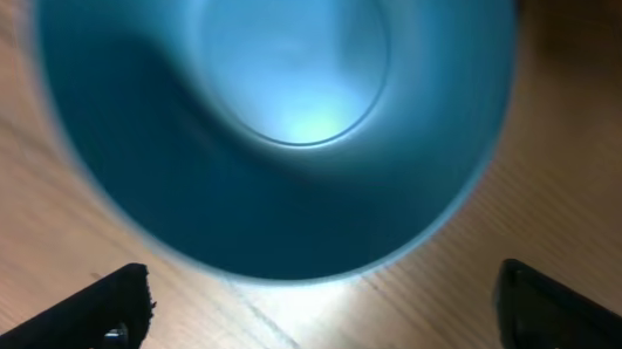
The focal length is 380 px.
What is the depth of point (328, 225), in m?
0.166
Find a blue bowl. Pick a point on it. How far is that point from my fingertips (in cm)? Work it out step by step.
Where the fingertips would meet: at (310, 281), depth ≈ 9.5 cm
Blue bowl: at (287, 88), depth ≈ 19.0 cm
Forward = object depth − fingertip depth = 19.0 − 9.5 = 9.5 cm
Right of the fingertips ≈ -1.2 cm
Down from the fingertips ≈ -6.3 cm
Distance = √(forward² + right² + down²) = √(9.5² + (-1.2)² + (-6.3)²) = 11.5 cm
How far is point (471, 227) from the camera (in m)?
0.195
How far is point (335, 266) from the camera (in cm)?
14.7
